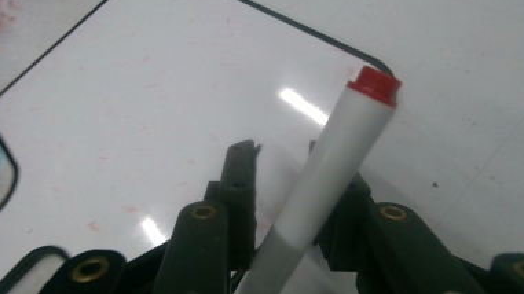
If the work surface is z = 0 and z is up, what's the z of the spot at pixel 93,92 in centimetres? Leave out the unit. 0.0
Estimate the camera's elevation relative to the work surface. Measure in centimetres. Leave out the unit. 11.9
